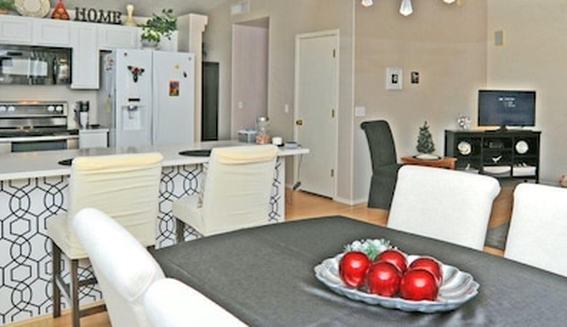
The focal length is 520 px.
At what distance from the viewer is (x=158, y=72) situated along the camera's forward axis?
20.1 ft

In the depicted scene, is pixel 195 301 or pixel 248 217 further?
pixel 248 217

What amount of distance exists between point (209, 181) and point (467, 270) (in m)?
1.61

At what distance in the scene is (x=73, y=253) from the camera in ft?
8.54

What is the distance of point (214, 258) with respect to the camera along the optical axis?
5.70 ft

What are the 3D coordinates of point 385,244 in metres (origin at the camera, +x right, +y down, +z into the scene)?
(0.32, 0.25, 1.62)

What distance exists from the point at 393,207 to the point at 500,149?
4962 mm

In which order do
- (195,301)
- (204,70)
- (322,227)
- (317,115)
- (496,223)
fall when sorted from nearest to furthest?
(195,301) < (322,227) < (496,223) < (317,115) < (204,70)

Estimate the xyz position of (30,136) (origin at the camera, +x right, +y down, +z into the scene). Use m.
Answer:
(-2.74, -0.30, 5.98)

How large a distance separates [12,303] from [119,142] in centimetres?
318

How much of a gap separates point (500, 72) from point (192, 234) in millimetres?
5286

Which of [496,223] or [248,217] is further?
[496,223]

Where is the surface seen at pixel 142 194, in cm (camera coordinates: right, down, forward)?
(-70, 15, 271)

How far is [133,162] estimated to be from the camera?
2.61 metres

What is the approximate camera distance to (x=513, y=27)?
683cm

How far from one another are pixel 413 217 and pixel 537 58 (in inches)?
218

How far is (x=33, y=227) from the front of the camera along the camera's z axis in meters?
3.06

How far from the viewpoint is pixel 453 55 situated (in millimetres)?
6708

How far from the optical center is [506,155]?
670 cm

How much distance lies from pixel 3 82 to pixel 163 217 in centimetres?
325

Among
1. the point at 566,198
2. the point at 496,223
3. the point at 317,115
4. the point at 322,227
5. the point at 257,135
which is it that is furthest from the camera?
the point at 317,115

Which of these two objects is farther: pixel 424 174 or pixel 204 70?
pixel 204 70

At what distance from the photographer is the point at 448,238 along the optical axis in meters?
2.07
